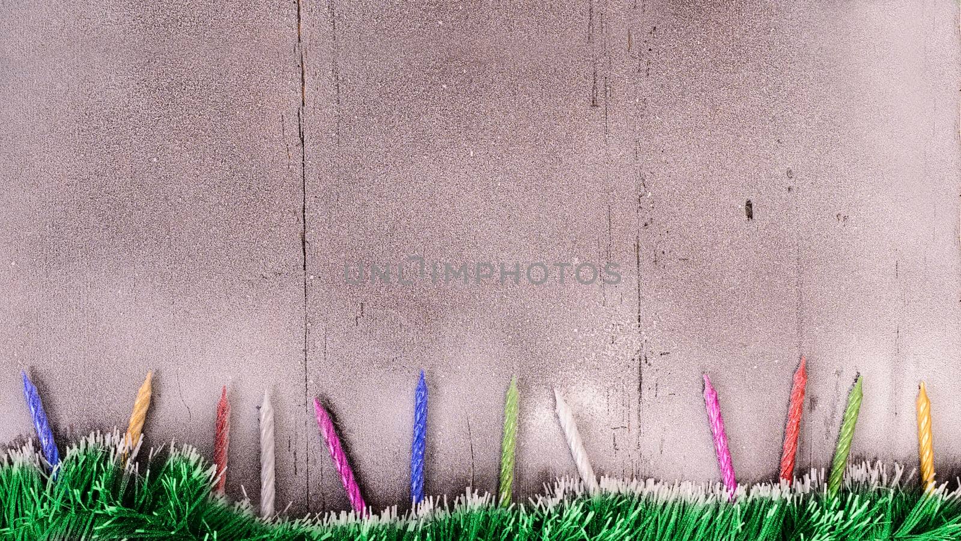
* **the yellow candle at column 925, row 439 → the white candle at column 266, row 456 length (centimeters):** 25
